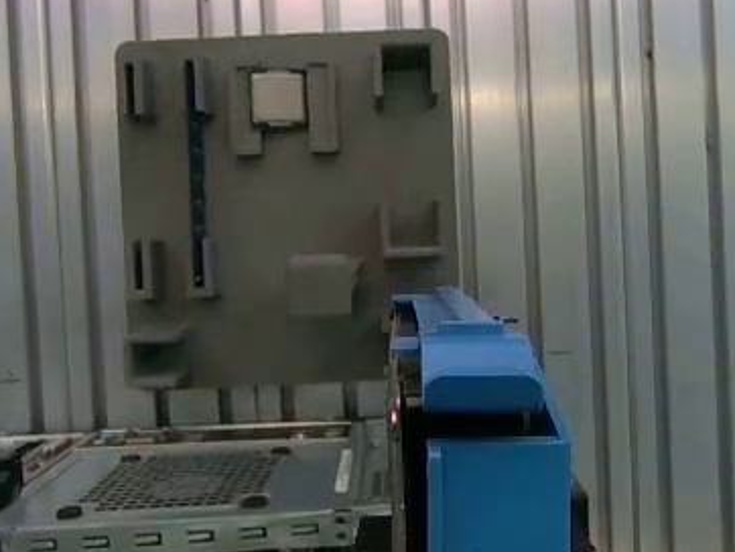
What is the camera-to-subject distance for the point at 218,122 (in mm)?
502

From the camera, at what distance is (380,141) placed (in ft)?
1.637

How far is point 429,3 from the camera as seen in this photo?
502 millimetres

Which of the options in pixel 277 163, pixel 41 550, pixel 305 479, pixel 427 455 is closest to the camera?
pixel 427 455

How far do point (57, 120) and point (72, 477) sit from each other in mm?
227

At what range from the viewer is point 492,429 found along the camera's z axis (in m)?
0.114

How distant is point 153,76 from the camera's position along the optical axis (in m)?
0.500

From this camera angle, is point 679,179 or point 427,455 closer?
point 427,455

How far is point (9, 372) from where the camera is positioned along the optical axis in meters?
0.525

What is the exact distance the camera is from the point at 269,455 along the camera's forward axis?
43.7 cm

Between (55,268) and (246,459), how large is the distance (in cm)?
19.1

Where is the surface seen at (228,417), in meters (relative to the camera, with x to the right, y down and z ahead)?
(-0.088, 0.089, 0.521)

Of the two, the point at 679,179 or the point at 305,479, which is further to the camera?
the point at 679,179

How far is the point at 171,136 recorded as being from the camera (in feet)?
1.654

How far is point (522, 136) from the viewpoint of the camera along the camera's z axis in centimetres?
50.8

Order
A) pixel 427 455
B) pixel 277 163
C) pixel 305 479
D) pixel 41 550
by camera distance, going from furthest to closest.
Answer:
pixel 277 163 > pixel 305 479 > pixel 41 550 > pixel 427 455

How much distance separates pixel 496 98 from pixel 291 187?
0.463 feet

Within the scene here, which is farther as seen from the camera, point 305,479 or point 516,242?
point 516,242

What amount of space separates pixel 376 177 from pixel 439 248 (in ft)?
0.218

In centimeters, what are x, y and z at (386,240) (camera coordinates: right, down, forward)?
(1.2, -2.1, 48.0)

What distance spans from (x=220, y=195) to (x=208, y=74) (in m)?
0.075

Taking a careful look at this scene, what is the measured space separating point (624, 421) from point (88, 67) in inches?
16.10

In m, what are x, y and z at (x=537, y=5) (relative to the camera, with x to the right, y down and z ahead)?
(0.108, -0.172, 0.500)
